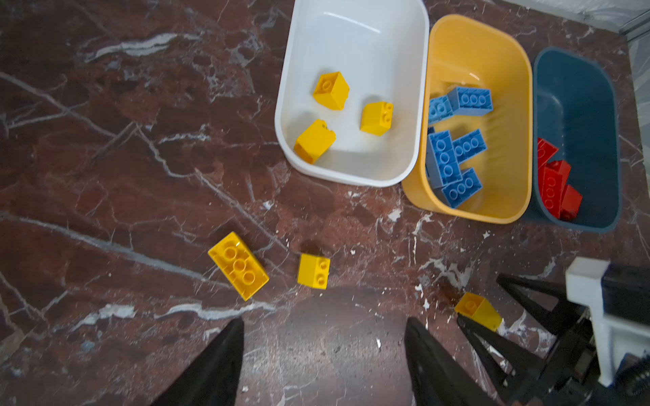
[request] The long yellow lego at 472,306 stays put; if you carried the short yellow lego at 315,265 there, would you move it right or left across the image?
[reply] right
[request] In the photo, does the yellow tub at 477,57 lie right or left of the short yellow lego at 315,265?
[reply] right
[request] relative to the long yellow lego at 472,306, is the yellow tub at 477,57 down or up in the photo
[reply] up
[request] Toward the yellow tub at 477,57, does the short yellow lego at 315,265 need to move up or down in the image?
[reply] up
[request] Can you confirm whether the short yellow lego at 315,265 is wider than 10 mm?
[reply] yes
